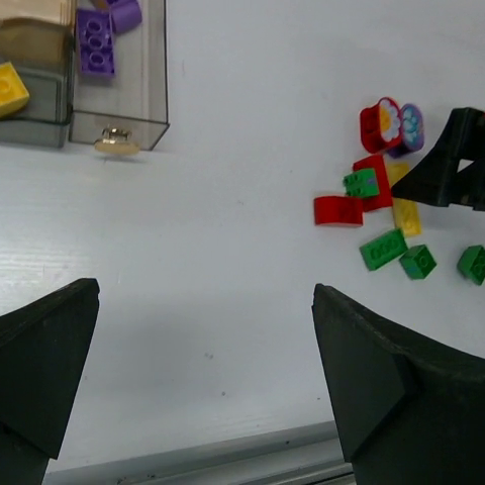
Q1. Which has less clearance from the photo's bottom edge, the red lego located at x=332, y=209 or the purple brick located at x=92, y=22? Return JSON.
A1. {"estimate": "the red lego"}

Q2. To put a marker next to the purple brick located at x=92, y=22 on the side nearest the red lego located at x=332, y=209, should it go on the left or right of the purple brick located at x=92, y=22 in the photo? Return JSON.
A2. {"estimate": "right"}

